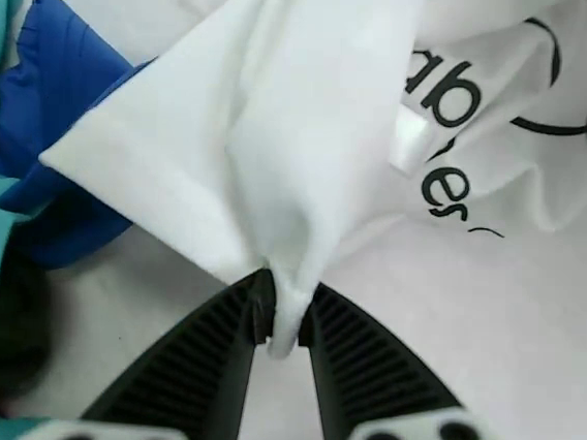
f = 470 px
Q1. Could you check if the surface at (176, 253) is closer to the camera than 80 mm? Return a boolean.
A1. false

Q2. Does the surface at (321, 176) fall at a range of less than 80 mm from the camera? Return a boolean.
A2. false

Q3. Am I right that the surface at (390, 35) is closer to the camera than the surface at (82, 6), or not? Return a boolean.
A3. true

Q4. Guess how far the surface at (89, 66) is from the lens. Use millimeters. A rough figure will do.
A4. 161 mm

